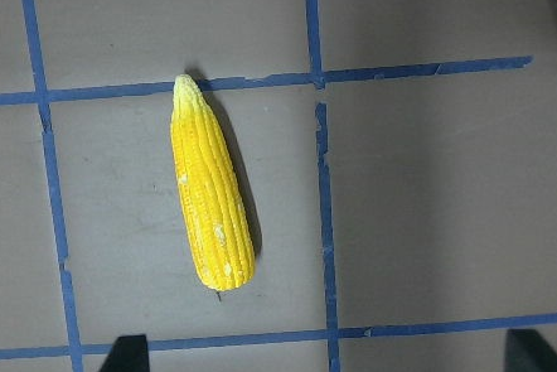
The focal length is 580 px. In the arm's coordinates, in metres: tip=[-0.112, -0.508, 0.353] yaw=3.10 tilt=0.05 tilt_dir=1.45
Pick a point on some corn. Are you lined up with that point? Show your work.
Corn: at (213, 209)
Spot straight below the gripper: (292, 137)
Gap right in the picture ≈ -0.069 m
Gap up in the picture ≈ -0.057 m
Picture right, in the arm's axes = (cos(yaw), sin(yaw)) = (cos(3.10), sin(3.10)) = (-0.999, 0.042)
Picture up, in the arm's axes = (-sin(yaw), cos(yaw)) = (-0.042, -0.999)
Move = gap right * picture right + gap up * picture up = -0.069 * (-0.999, 0.042) + (-0.057) * (-0.042, -0.999) = (0.071, 0.054) m
New position = tip + move = (-0.112, -0.508) + (0.071, 0.054) = (-0.041, -0.454) m
Length of the move = sqrt(0.071^2 + 0.054^2) = 0.089 m
Lined up (within 0.02 m)? 0.089 >= 0.02, so no
